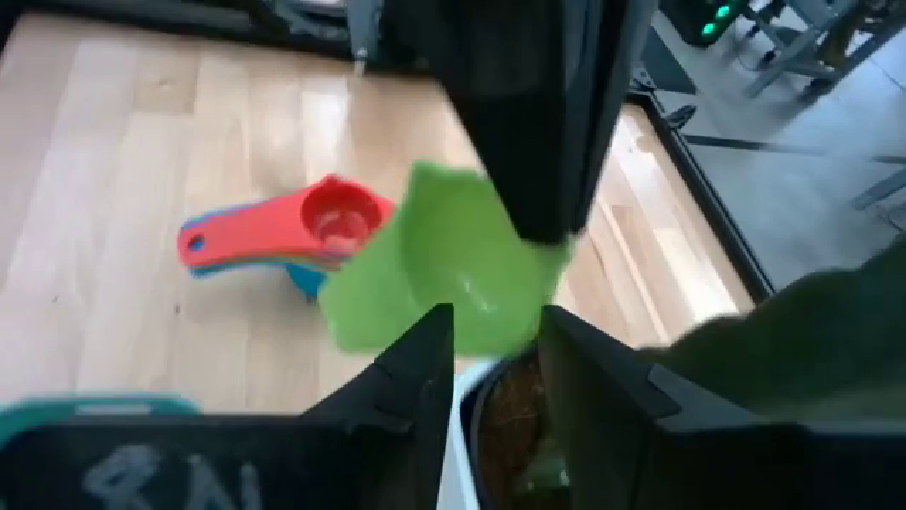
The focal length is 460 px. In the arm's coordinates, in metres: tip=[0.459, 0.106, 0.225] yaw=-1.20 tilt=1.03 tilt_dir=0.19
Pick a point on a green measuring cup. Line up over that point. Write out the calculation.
Green measuring cup: at (442, 262)
Spot straight below the gripper: (475, 356)
Error right in the image ~ -0.012 m
Error up in the image ~ 0.021 m
Image right, in the arm's axes = (cos(yaw), sin(yaw)) = (cos(-1.20), sin(-1.20)) = (0.362, -0.932)
Image up, in the arm's axes = (-sin(yaw), cos(yaw)) = (0.932, 0.362)
Move = error right * image right + error up * image up = -0.012 * (0.362, -0.932) + 0.021 * (0.932, 0.362) = (0.015, 0.019) m
Goal = tip + move = (0.459, 0.106) + (0.015, 0.019) = (0.474, 0.125) m
Distance to move = sqrt(0.015**2 + 0.019**2) = 0.024 m
Lined up already (within 0.02 m)? 0.024 >= 0.02, so no
